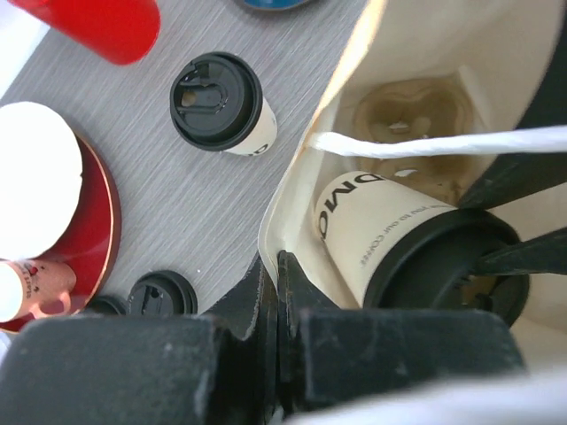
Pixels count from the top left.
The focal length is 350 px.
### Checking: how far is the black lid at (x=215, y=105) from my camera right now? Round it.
~30 cm

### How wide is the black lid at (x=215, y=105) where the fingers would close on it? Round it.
~9 cm

